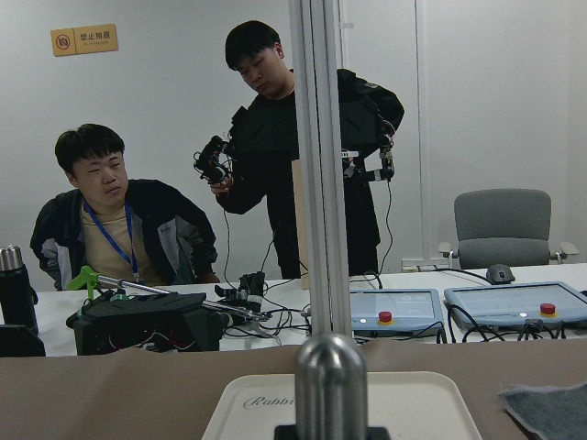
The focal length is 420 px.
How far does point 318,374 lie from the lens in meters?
0.128

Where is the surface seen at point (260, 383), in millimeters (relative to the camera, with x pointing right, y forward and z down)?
(-48, 598, 233)

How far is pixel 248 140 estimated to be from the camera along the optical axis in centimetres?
124.2

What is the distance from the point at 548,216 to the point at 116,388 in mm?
2086

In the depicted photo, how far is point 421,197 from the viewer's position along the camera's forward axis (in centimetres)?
257.6

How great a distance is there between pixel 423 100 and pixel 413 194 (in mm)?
557

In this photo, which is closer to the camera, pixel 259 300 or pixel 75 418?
pixel 75 418

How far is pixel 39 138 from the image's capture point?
104.05 inches

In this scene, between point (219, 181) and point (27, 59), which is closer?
point (219, 181)

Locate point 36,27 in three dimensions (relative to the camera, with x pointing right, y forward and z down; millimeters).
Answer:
(-1545, 2522, -1147)

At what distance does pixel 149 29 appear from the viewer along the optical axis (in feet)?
8.210

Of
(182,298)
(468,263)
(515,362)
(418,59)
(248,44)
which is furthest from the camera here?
(418,59)

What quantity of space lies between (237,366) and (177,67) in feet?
7.475

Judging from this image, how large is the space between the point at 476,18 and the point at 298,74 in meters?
2.262

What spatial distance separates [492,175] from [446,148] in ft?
1.086

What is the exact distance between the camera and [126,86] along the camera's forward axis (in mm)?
2565

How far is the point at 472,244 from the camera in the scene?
2160 millimetres

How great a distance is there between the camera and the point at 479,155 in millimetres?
2523

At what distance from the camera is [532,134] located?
97.84 inches

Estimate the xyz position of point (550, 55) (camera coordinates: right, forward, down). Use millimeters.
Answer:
(1456, 2401, -929)

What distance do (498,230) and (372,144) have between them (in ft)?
4.010

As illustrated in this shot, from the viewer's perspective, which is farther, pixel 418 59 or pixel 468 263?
pixel 418 59

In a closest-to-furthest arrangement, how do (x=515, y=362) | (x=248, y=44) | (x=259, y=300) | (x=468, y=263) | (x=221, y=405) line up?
(x=221, y=405), (x=515, y=362), (x=259, y=300), (x=248, y=44), (x=468, y=263)
